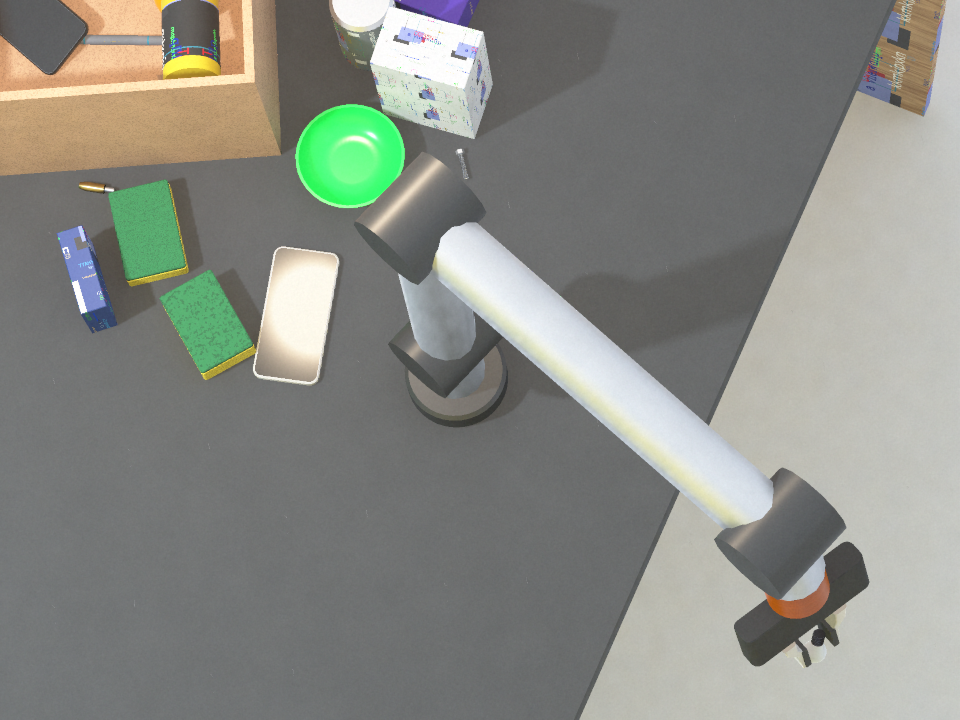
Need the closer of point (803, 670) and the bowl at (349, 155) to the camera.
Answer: bowl at (349, 155)
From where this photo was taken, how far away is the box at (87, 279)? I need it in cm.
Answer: 362
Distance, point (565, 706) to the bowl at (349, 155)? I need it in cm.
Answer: 62
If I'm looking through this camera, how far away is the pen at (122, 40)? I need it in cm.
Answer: 375
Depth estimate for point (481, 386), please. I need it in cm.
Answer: 360
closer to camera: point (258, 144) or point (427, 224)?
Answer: point (427, 224)
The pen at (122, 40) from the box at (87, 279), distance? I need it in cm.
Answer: 28
